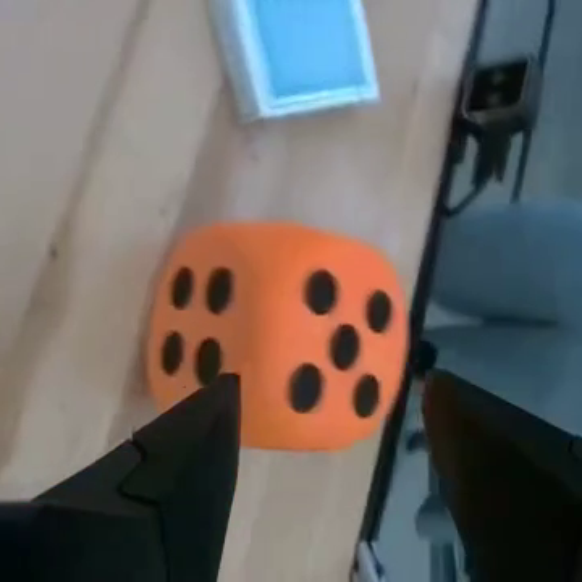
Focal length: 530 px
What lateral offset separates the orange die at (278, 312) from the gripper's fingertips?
Measured sideways from the fingers, the position of the orange die at (278, 312) is 0.4 in left.

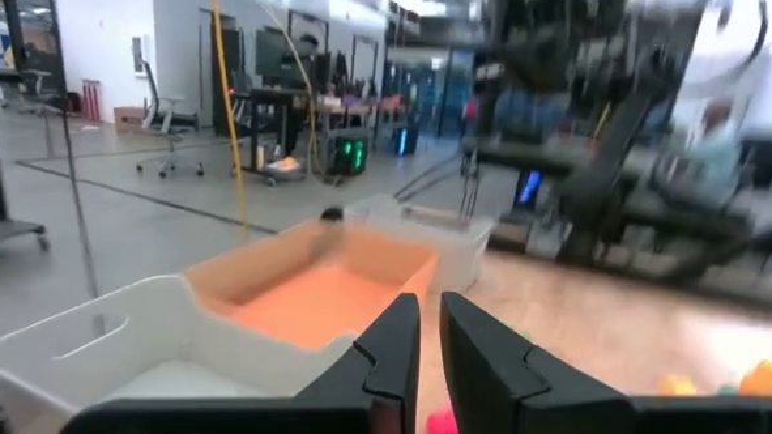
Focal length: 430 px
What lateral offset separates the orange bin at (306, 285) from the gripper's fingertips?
Measured sideways from the fingers, the position of the orange bin at (306, 285) is 4.4 in left.

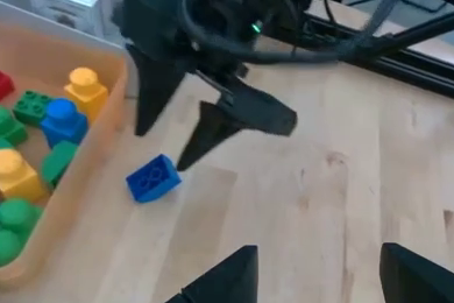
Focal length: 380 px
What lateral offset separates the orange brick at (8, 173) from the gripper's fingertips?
Measured sideways from the fingers, the position of the orange brick at (8, 173) is 9.7 in left.

